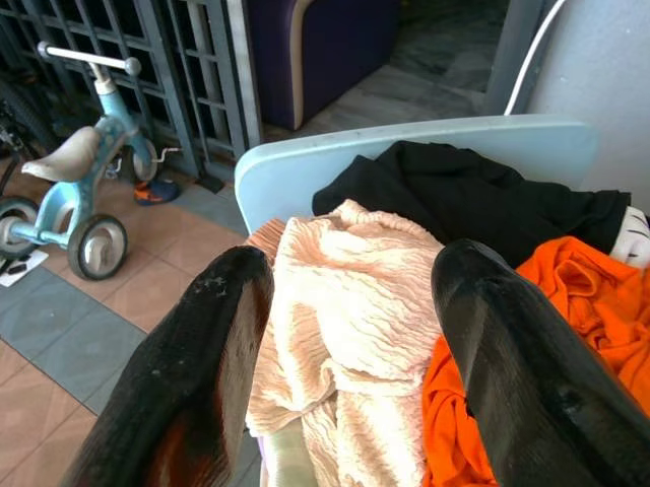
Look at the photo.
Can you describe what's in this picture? Two dark gripper fingers reach toward a light blue chair holding cream, black and orange fabric, with a child's ride-on toy on the tiled floor near a metal gate.
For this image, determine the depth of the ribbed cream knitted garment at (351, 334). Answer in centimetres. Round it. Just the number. 23
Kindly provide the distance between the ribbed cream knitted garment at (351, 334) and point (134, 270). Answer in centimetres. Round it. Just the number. 93
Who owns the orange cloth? The photo doesn't show who owns it.
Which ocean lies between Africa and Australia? The Indian Ocean lies between them.
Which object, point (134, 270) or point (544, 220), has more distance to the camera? point (134, 270)
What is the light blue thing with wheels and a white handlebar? It's a child's ride-on toy, like a small balance bike or tricycle.
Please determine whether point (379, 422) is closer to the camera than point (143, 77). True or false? true
